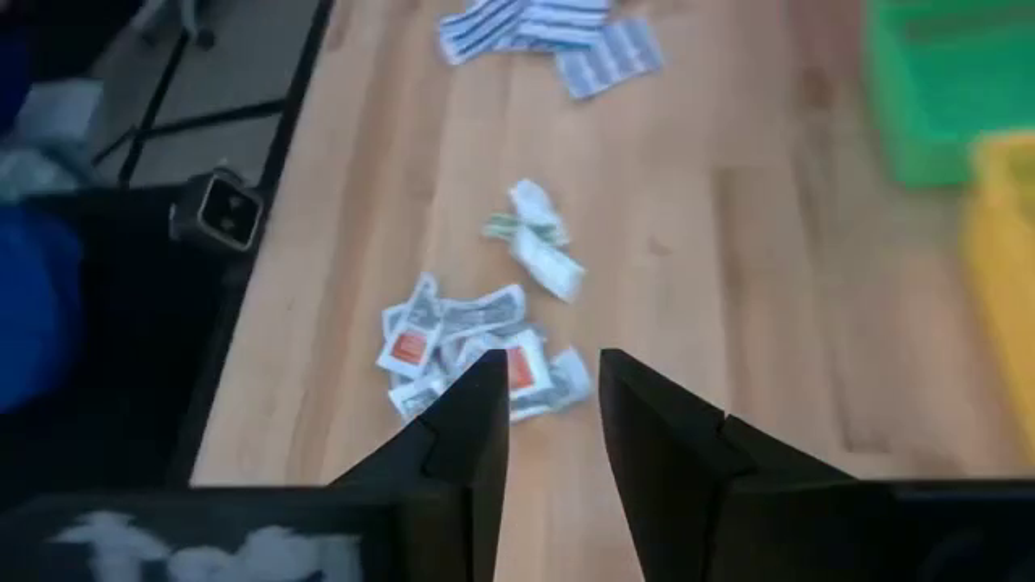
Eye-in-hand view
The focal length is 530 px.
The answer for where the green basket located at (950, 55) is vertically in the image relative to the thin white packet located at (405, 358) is up.
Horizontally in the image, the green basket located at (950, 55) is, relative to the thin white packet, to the right.
